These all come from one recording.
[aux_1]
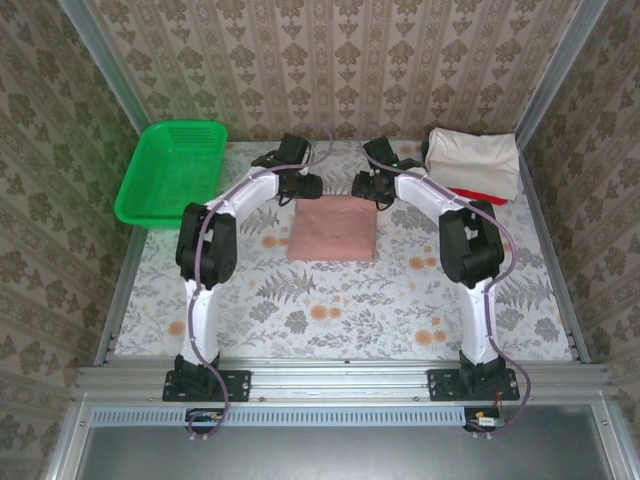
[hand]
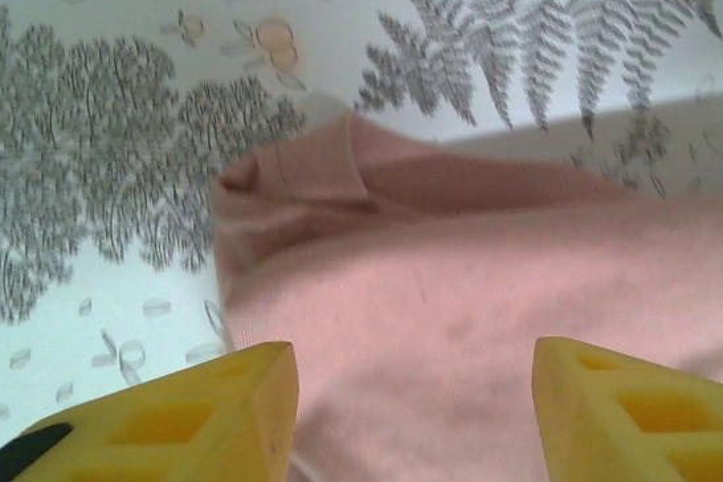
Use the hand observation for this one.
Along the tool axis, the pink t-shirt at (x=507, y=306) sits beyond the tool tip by 4.3 cm.
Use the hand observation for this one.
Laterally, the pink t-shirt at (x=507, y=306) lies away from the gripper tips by 2.6 cm right.
